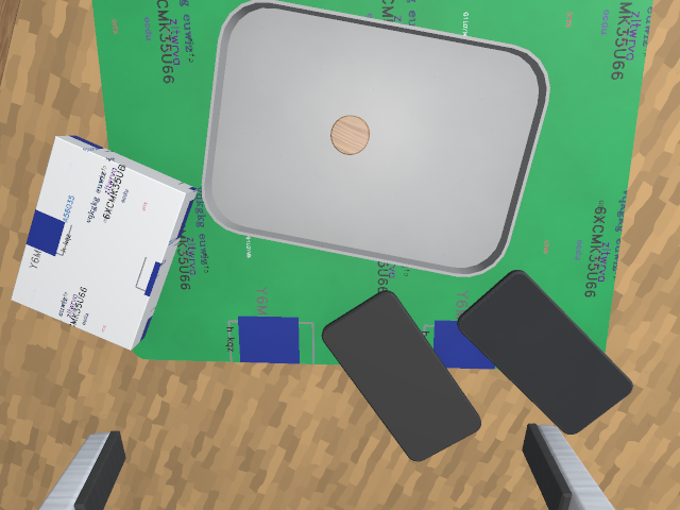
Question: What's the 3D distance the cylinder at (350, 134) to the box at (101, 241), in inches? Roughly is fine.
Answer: 9 in

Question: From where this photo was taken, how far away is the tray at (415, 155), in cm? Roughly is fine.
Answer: 41 cm

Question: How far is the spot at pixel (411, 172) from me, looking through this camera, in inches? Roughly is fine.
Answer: 16 in

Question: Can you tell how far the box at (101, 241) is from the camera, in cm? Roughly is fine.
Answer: 42 cm

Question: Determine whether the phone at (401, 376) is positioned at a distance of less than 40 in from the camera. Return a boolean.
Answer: True

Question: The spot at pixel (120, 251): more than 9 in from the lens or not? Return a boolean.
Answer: True

